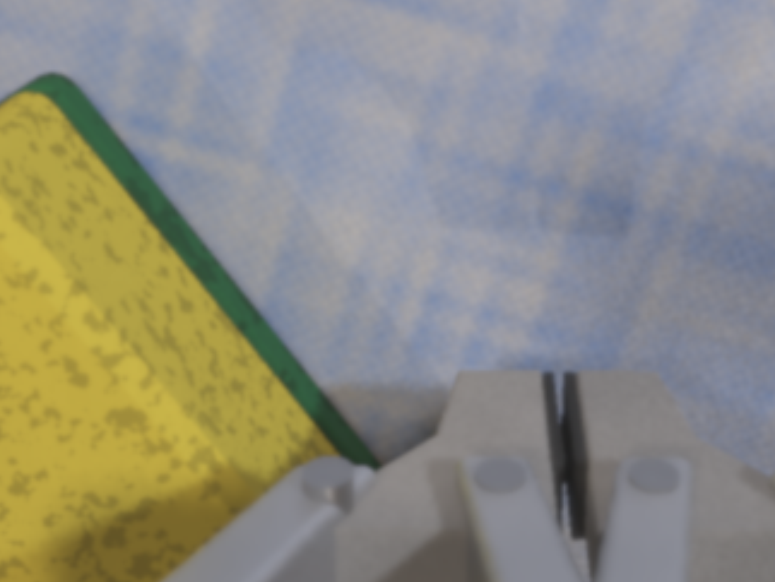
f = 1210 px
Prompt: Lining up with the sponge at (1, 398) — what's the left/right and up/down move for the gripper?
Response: Left by 54 millimeters, then up by 9 millimeters.

